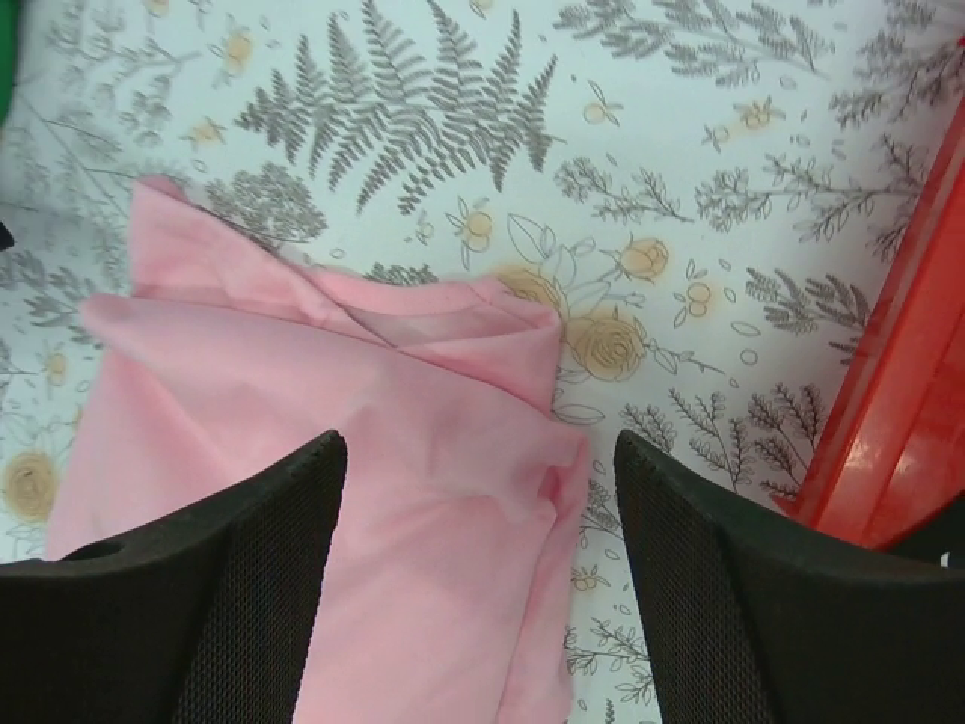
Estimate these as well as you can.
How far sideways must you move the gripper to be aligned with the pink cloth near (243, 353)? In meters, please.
Left by 0.101 m.
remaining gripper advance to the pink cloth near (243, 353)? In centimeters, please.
8.5 cm.
